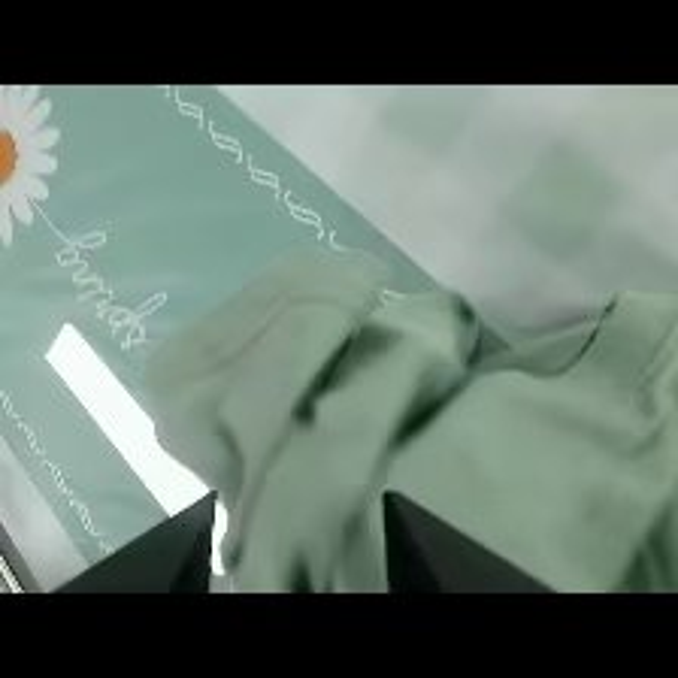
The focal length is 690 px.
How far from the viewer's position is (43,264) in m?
0.469

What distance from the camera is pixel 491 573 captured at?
13.9 cm

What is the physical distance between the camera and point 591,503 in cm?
27.4

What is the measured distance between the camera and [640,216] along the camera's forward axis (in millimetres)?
278

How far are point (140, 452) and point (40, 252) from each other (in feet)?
0.528

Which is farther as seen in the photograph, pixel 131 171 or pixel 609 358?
pixel 131 171

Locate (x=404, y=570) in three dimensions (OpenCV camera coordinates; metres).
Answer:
(0.027, 0.048, 0.172)

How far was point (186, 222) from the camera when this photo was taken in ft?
1.328

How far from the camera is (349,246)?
0.346 meters

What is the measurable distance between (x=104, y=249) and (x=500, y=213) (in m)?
0.249

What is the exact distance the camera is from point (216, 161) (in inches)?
15.49

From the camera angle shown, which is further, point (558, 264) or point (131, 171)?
point (131, 171)

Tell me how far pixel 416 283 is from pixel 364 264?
0.028m

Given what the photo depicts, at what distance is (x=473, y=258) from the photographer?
0.313 metres

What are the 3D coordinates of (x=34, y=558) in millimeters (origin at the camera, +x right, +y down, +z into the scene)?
(-174, 122, 466)

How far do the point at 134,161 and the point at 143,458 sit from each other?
182 millimetres

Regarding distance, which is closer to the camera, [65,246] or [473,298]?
[473,298]

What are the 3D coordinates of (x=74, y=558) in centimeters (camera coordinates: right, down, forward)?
(-14.2, 11.7, 44.6)

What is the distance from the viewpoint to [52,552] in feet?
1.503

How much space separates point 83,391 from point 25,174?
0.162 metres

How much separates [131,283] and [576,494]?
280 mm
